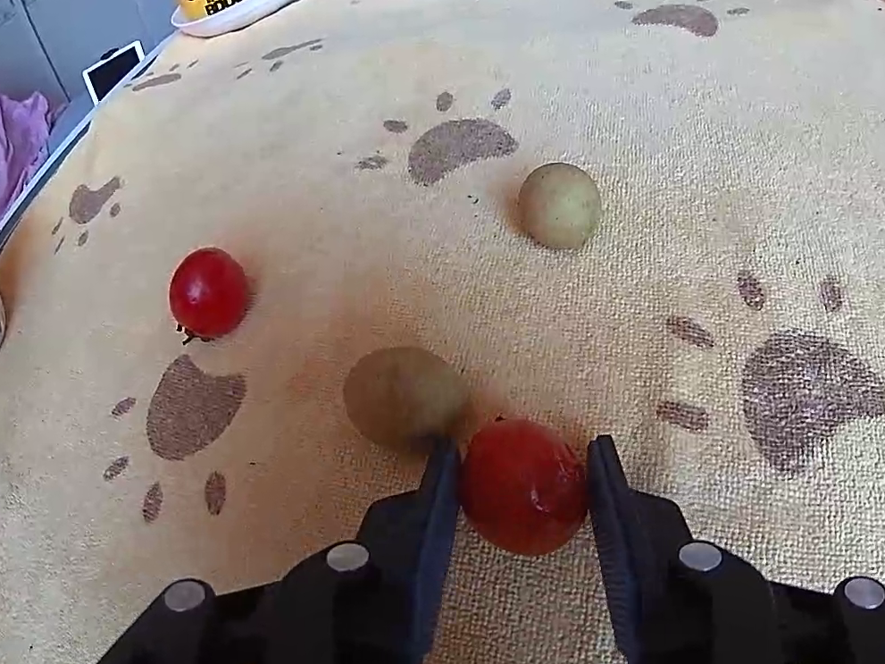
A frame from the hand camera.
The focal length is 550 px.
**Question:** What depth would a depth sensor at the camera report for the towel?
a) 32.5 cm
b) 20.2 cm
**Answer:** b

**Question:** the depth at the tomato?
a) 43.1 cm
b) 27.2 cm
c) 10.8 cm
d) 17.2 cm
**Answer:** c

**Question:** How wide must the gripper open to fit around the longan?
a) 3.0 cm
b) 11.9 cm
c) 6.0 cm
d) 23.6 cm
**Answer:** a

**Question:** How far back from the lens is the longan?
a) 23.2 cm
b) 6.8 cm
c) 12.6 cm
**Answer:** c

